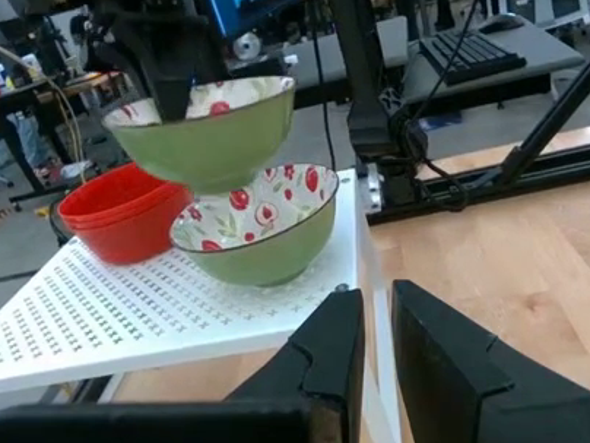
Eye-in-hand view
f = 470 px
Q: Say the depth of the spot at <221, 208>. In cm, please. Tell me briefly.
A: In camera coordinates, the spot at <221, 208> has a depth of 36.9 cm.
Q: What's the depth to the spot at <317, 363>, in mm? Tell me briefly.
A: The spot at <317, 363> is at a depth of 68 mm.
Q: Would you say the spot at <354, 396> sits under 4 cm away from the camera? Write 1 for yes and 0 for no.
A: 0
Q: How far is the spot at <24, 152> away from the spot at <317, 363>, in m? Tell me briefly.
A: The real-world distance between the spot at <24, 152> and the spot at <317, 363> is approximately 4.630 m.
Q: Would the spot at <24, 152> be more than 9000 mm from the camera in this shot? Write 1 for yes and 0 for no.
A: 0
